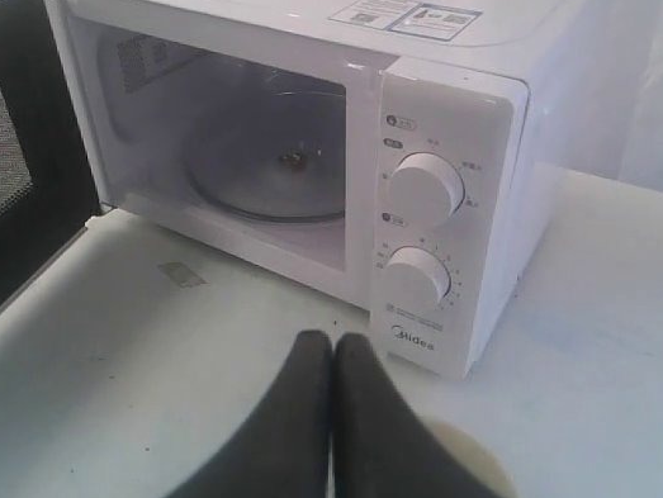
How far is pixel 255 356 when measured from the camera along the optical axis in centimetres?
52.9

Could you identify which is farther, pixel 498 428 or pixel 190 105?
pixel 190 105

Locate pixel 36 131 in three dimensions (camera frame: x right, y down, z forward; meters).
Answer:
(-0.257, -0.103, 0.542)

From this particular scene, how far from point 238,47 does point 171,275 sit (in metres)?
0.258

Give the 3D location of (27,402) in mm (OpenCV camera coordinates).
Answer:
(-235, 118, 495)

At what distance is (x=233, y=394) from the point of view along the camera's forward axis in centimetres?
49.8

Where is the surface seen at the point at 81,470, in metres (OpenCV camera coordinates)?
(-0.174, 0.154, 0.449)

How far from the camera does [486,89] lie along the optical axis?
347 mm

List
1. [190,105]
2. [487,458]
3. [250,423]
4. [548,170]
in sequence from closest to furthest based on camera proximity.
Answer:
[250,423] → [487,458] → [548,170] → [190,105]

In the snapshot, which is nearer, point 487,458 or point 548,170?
point 487,458

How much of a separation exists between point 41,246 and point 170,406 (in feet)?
0.671

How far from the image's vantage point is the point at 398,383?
0.506 metres

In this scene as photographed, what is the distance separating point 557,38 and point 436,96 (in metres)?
0.112

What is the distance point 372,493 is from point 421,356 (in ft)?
1.392

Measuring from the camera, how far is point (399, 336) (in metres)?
0.484

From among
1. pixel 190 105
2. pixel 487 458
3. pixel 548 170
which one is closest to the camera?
pixel 487 458

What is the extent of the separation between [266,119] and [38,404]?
394mm

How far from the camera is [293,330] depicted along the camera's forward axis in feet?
1.810

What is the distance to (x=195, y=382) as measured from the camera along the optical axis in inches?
20.00

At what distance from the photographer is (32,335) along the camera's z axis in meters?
0.550

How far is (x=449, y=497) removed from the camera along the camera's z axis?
69mm

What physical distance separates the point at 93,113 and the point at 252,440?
0.555m

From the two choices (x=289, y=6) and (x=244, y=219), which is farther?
(x=244, y=219)
